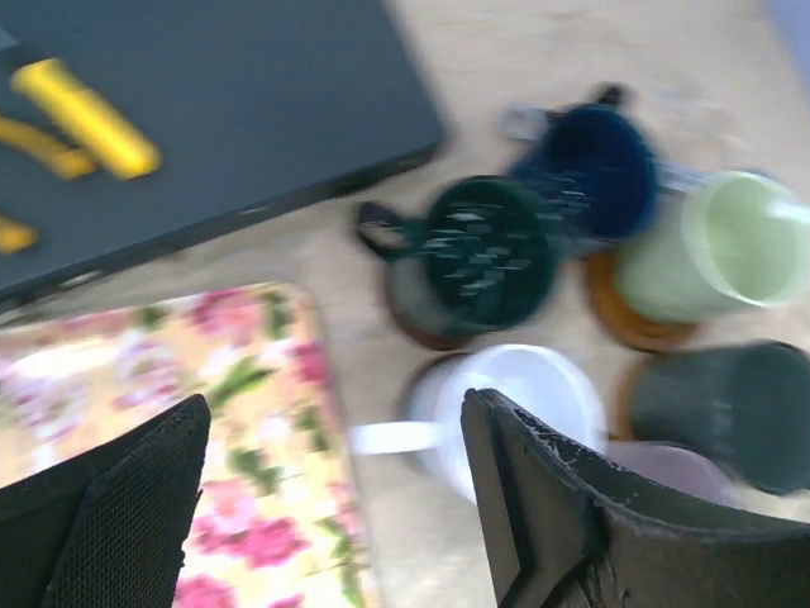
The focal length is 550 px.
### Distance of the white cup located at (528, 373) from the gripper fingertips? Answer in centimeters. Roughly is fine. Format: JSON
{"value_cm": 18}

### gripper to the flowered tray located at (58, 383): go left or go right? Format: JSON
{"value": "left"}

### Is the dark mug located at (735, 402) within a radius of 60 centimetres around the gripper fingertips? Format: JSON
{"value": true}

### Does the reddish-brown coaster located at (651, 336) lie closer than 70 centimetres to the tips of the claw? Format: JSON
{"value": true}

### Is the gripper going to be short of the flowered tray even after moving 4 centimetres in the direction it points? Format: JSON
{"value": true}

